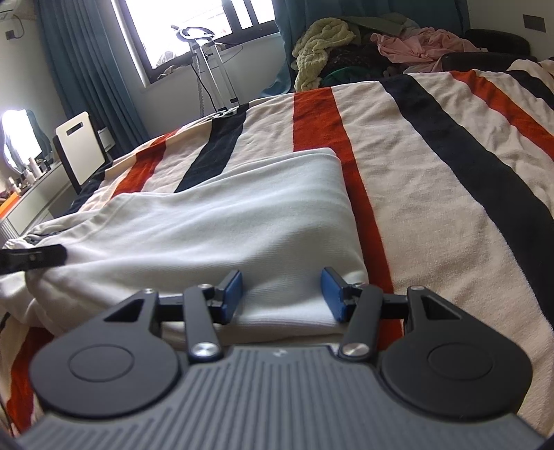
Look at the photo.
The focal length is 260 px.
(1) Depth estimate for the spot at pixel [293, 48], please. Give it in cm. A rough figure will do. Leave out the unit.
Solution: 131
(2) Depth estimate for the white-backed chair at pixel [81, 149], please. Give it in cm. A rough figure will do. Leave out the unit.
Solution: 111
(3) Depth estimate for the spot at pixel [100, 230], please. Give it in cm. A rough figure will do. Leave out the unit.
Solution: 24
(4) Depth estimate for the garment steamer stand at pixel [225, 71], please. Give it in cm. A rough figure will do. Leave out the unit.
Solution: 147
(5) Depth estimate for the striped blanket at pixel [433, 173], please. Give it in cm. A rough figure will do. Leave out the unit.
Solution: 26
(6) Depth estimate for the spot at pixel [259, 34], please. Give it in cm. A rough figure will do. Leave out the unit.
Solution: 142
